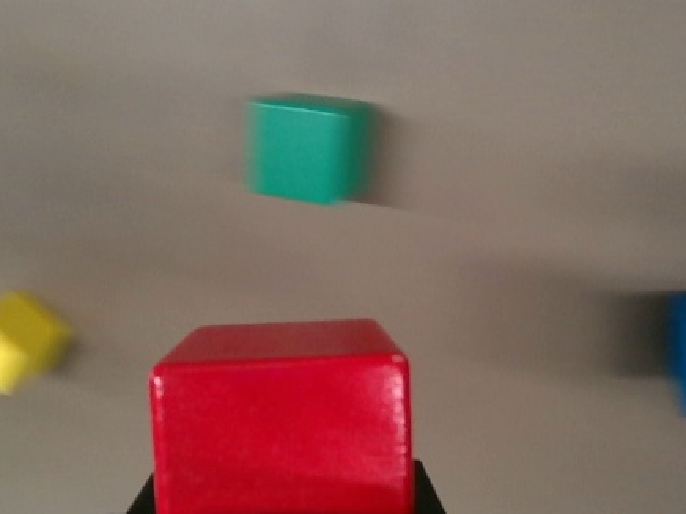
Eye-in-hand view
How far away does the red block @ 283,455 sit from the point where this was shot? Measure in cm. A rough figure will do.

12 centimeters

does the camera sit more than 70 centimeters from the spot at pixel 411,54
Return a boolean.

false

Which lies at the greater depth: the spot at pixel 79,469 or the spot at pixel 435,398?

the spot at pixel 79,469

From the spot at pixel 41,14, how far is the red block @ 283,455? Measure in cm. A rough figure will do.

38 centimeters

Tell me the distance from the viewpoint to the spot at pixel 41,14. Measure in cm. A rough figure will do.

39 centimeters

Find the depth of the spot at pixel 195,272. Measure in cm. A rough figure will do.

41 centimeters

